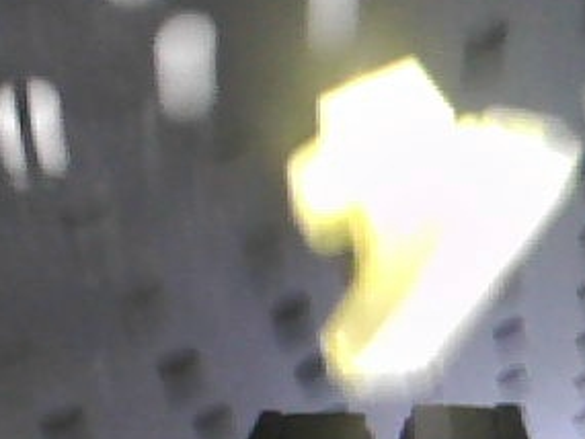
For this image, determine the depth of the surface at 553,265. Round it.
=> 16 cm
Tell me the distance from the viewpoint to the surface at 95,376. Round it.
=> 13 cm
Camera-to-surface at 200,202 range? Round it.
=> 12 cm
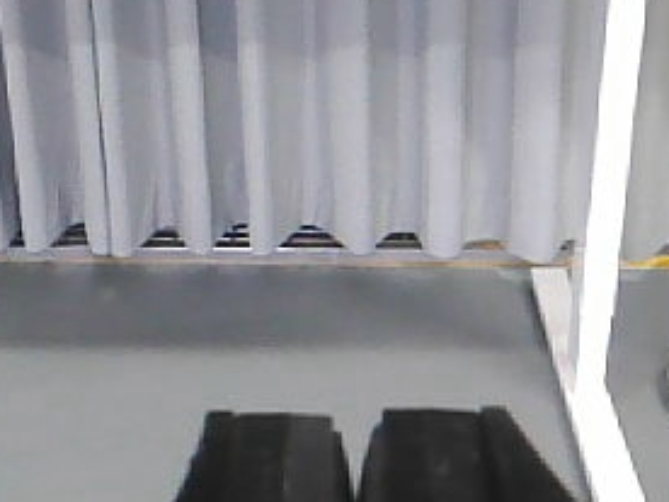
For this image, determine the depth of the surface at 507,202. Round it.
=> 210 cm
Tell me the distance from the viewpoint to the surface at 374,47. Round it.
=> 194 cm
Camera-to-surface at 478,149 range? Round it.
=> 205 cm
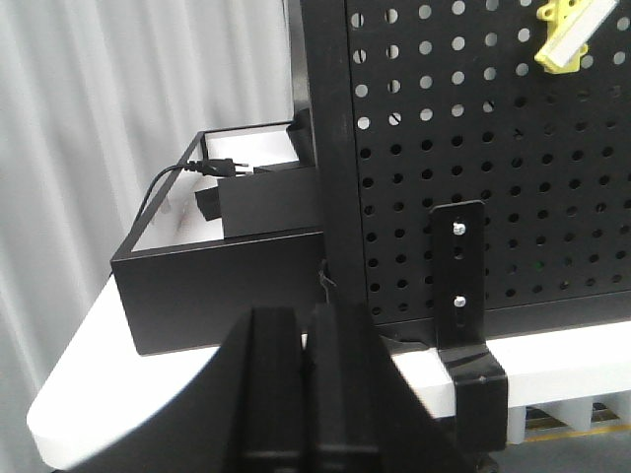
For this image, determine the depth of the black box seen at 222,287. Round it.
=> 31 cm
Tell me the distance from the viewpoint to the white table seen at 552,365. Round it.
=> 28 cm
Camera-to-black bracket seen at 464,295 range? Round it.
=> 28 cm
